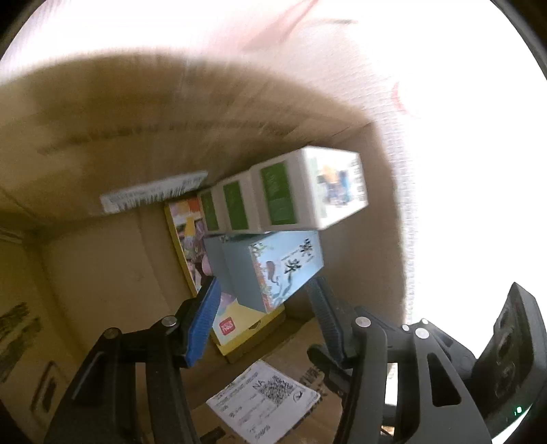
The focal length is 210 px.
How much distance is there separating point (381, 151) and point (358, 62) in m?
0.12

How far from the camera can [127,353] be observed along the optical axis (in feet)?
0.19

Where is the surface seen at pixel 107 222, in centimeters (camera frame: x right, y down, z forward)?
(-15.6, -0.5, 15.6)

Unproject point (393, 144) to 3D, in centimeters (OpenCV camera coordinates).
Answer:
(13.6, -9.3, 19.2)

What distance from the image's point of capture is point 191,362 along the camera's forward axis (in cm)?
6.2

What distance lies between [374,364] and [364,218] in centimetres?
19.7

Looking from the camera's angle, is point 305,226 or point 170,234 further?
point 170,234

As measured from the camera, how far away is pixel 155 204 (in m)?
0.19

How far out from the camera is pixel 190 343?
0.07m

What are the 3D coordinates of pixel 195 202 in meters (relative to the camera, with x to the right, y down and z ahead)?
(-0.081, -0.028, 0.213)

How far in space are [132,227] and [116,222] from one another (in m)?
0.02

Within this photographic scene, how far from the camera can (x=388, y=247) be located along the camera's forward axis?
215mm

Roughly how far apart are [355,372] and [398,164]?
21.8 centimetres

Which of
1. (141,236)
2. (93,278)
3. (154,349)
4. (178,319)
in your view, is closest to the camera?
(154,349)

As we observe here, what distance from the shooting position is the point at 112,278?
0.15 m

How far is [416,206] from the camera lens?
0.20 meters

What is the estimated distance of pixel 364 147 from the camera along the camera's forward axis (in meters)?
0.20

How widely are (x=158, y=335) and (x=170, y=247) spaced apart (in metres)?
0.15

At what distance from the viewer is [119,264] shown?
0.16 metres

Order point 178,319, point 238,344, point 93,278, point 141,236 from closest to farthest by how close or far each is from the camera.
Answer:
point 178,319 < point 93,278 < point 141,236 < point 238,344

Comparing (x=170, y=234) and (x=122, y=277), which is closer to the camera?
(x=122, y=277)

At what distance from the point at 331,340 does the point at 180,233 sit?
0.17 m

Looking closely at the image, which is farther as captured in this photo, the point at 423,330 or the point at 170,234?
the point at 170,234
